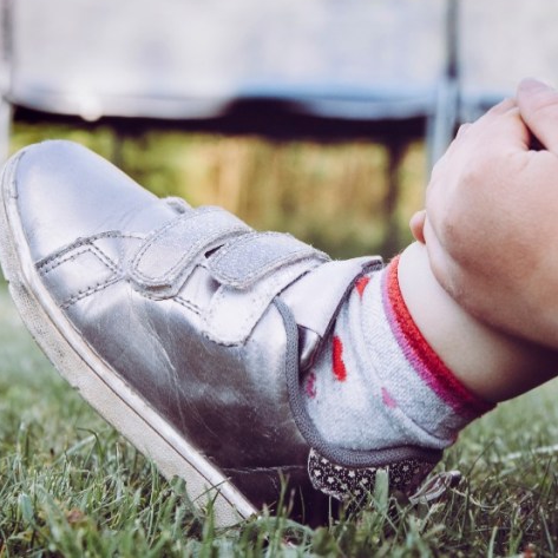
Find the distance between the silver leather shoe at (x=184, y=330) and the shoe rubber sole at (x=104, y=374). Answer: Roughly 3.9 cm.
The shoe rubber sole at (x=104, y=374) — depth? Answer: Estimated at 46.3 cm.
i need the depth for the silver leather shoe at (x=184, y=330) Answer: Roughly 44.2 cm from the viewpoint.
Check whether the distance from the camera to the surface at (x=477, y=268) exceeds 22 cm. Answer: yes
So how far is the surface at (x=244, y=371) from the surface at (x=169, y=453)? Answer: About 4.7 cm apart.
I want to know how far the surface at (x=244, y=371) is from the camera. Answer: It's 43.0 cm away.
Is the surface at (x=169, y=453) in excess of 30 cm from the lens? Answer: yes
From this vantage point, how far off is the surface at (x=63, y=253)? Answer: 47.7 cm from the camera.
